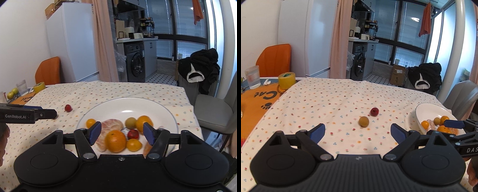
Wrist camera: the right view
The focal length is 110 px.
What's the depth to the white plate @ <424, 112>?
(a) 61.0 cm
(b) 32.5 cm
b
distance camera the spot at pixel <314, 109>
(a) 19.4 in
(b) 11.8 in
b
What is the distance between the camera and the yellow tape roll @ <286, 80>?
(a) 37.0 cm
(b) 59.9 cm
a
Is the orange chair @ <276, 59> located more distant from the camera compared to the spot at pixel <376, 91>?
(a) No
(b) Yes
b
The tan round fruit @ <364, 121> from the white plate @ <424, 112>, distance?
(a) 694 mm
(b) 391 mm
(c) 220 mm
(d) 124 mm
c
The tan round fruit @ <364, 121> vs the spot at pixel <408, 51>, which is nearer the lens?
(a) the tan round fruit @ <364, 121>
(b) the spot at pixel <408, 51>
a
